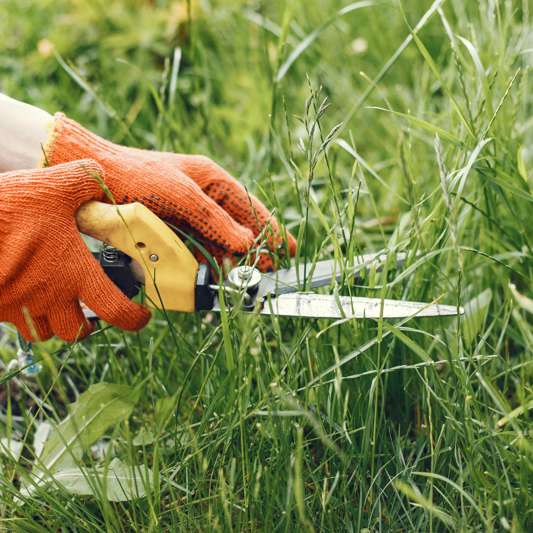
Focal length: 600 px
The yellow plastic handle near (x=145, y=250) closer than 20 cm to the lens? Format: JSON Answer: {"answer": false}
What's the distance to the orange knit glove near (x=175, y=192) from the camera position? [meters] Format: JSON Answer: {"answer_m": 0.452}
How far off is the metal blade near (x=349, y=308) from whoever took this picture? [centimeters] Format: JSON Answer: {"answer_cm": 41.1}
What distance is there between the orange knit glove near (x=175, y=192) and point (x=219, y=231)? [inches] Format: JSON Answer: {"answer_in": 1.8}
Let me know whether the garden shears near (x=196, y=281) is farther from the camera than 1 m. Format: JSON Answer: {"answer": false}
